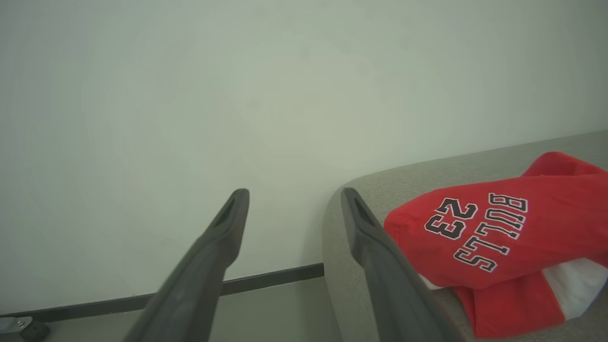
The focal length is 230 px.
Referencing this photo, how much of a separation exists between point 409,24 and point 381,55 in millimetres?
62

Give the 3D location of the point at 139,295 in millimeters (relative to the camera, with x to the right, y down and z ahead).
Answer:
(-432, 278, 587)

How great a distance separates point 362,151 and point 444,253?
1.078 ft

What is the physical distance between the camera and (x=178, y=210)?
0.49 metres

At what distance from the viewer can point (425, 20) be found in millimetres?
373

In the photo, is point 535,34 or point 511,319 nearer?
point 511,319

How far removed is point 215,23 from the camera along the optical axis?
35.1 centimetres

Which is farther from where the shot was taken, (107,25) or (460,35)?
(460,35)

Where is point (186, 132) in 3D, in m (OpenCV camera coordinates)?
(-0.217, -0.104, 0.421)

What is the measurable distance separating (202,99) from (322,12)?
244 mm

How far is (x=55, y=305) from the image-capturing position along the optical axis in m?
0.57

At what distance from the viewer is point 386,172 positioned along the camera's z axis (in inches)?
16.97

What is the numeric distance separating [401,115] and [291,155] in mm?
226

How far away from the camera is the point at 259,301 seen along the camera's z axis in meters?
0.59

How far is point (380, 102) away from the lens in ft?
1.41

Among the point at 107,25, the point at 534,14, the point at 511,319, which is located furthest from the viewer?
the point at 534,14

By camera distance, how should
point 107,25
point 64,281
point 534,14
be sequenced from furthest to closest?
point 64,281 > point 534,14 > point 107,25

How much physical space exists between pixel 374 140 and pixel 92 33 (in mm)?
504

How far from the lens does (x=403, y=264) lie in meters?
0.07

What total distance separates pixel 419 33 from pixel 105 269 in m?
0.83

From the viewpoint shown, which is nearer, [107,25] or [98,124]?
[107,25]

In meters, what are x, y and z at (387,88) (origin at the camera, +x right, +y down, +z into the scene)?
(0.150, -0.184, 0.419)

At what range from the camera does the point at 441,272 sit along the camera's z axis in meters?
0.17
